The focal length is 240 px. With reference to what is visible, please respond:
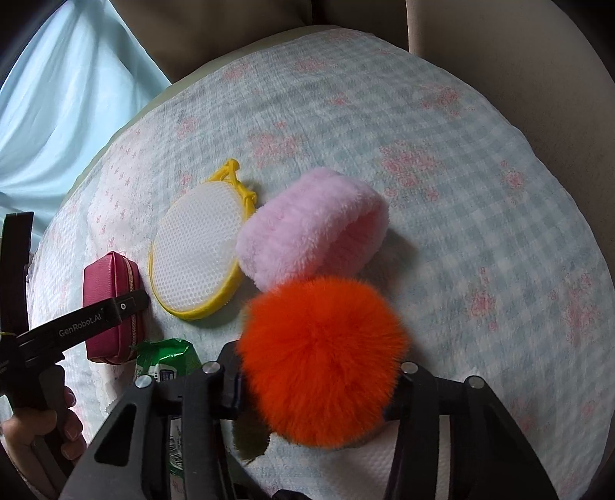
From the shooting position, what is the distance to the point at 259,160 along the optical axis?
0.593ft

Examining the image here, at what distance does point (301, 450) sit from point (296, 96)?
29.7 cm

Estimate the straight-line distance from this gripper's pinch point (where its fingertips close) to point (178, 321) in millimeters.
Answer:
106

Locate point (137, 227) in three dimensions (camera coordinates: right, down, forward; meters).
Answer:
(-0.186, -0.040, 0.207)

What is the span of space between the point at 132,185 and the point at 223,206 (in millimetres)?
203

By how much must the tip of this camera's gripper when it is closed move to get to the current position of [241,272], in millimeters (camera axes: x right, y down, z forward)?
(-41, -31, 9)

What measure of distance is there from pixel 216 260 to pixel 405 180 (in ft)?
0.442

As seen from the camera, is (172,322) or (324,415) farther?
(172,322)

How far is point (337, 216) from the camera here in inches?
3.80

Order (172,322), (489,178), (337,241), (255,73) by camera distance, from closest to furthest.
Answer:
(337,241), (489,178), (172,322), (255,73)

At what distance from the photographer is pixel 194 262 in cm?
14.8

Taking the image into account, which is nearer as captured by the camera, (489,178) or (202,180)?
(489,178)

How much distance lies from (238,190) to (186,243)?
2.13 inches

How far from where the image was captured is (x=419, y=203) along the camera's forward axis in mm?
136

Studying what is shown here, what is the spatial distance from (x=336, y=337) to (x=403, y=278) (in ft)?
0.236

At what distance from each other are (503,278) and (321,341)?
0.401ft

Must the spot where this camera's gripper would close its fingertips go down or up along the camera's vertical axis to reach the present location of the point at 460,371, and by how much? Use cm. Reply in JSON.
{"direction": "down", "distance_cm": 2.4}

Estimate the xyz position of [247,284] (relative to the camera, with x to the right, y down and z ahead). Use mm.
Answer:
(-39, 13, 150)

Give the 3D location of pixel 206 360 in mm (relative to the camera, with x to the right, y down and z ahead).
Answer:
(-71, 68, 145)

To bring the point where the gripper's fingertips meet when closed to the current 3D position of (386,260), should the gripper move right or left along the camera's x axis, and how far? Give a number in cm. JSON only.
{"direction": "right", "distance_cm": 4.5}

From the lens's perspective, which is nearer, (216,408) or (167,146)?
(216,408)

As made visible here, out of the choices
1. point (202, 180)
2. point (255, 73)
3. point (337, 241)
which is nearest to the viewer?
point (337, 241)

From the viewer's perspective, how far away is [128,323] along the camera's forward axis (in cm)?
15.3

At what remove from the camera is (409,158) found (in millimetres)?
146

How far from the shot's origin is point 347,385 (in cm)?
6.5

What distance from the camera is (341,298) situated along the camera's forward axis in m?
0.081

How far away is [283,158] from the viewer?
0.174 m
